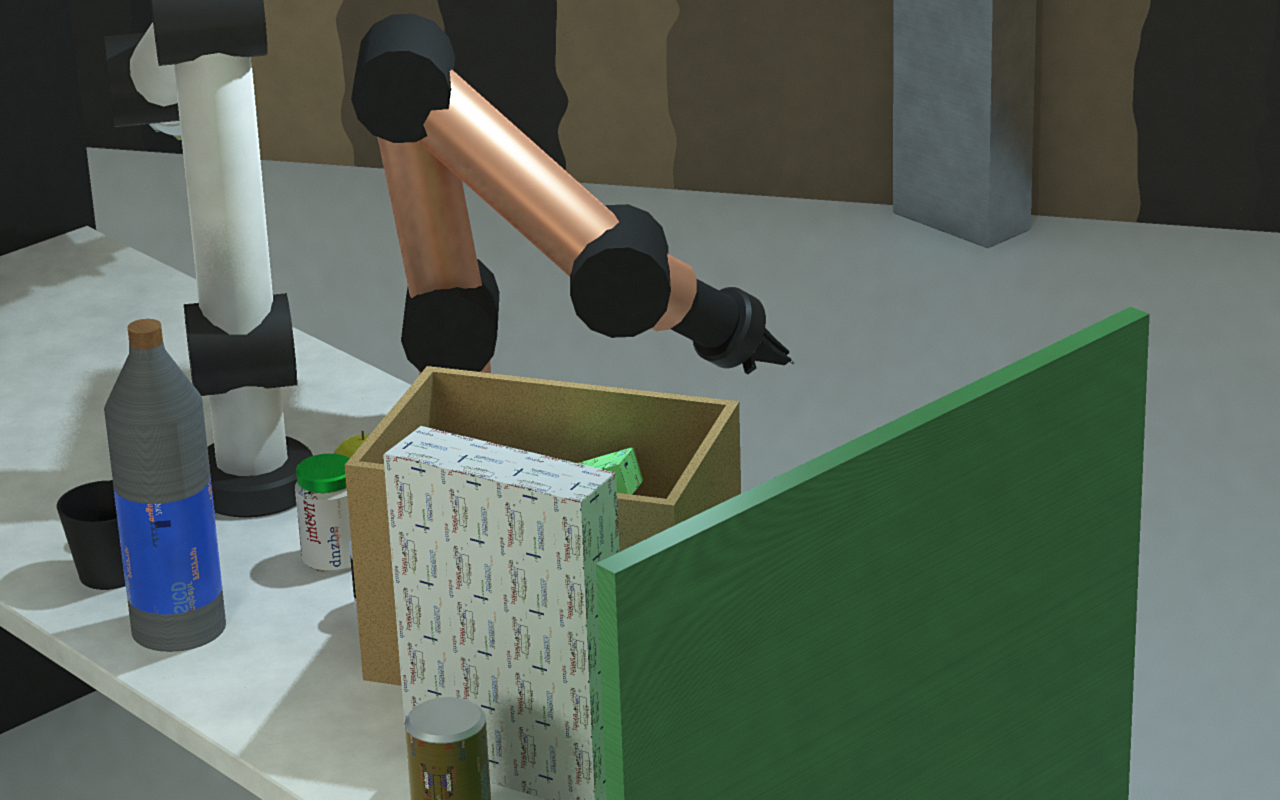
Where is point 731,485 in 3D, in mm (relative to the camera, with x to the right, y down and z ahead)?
(82, 77, 2854)

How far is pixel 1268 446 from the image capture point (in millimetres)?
4533

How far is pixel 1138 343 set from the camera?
2.573 m

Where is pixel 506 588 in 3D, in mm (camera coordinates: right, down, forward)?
(-110, 155, 2605)

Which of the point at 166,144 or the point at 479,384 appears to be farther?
the point at 166,144

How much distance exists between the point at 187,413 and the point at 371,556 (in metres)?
0.211

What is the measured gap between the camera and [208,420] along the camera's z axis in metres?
3.336

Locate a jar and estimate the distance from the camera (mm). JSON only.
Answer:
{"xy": [323, 512], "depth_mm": 3004}

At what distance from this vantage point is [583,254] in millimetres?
3001

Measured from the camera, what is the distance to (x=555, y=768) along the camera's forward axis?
2.662 meters

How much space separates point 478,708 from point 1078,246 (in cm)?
276.7

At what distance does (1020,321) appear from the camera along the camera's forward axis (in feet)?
16.170

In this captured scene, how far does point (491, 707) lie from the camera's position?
2.670 metres

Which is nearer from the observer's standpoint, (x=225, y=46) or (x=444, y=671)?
(x=444, y=671)

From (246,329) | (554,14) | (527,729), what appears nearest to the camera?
(527,729)

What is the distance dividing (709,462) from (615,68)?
2.667 meters

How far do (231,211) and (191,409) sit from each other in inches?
10.29

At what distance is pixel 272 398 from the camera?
3.126 meters

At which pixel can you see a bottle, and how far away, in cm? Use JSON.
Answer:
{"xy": [163, 498], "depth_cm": 284.7}
